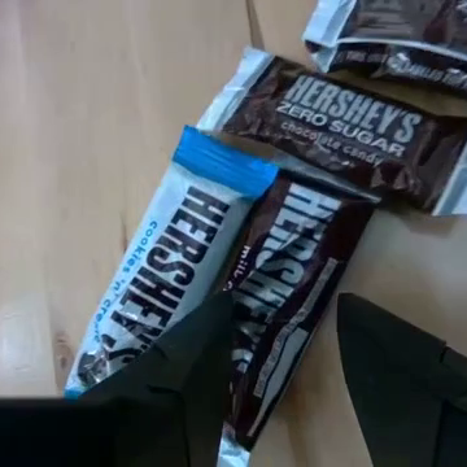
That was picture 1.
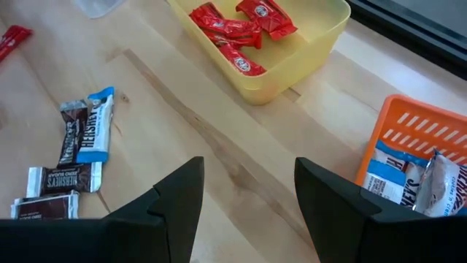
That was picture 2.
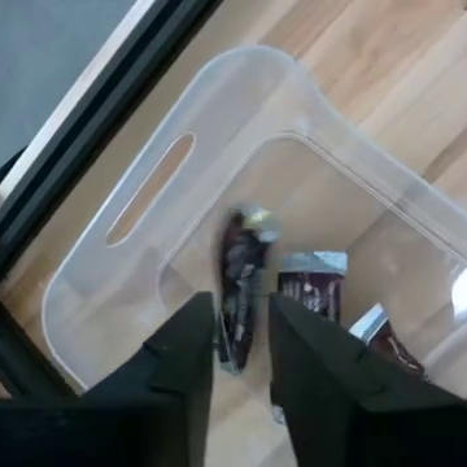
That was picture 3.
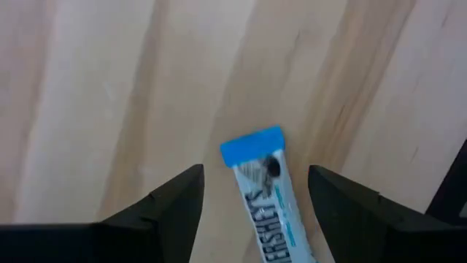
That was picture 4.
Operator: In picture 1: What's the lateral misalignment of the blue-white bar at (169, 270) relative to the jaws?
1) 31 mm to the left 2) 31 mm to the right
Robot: 1
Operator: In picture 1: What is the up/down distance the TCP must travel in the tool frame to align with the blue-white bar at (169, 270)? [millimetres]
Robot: 10 mm up.
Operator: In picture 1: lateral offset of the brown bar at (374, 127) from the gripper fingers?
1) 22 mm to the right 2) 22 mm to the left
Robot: 1
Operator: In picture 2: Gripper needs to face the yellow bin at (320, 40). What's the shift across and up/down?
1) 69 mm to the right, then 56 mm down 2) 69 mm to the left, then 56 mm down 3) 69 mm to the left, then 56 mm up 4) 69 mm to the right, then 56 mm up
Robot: 4
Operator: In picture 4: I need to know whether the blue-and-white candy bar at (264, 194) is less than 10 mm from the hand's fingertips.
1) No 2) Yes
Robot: 1
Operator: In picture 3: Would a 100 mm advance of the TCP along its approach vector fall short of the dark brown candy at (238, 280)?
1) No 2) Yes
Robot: 1
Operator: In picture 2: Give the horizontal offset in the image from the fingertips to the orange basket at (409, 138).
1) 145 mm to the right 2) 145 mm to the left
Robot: 1
